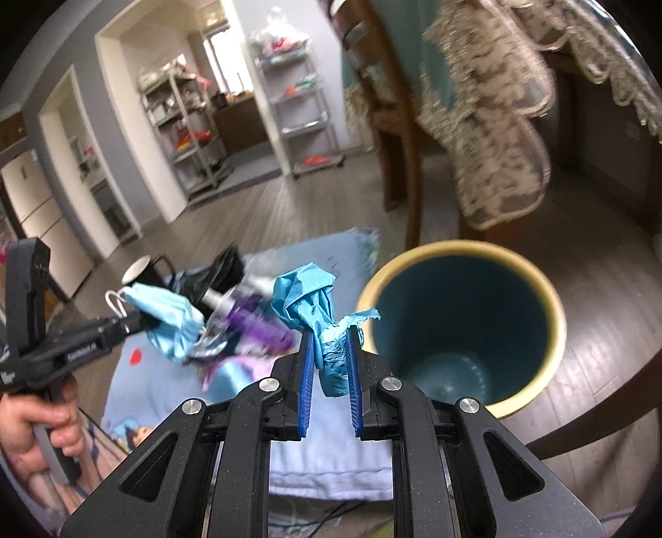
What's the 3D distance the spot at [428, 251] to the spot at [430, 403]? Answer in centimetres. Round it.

~31 centimetres

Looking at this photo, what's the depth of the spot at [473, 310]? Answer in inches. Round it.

~15 inches

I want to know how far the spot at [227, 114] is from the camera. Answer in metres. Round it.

~2.81 metres

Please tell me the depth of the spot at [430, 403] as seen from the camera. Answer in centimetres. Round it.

~7 centimetres

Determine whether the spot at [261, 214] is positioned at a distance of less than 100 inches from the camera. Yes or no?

yes

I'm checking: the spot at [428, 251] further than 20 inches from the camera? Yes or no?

no

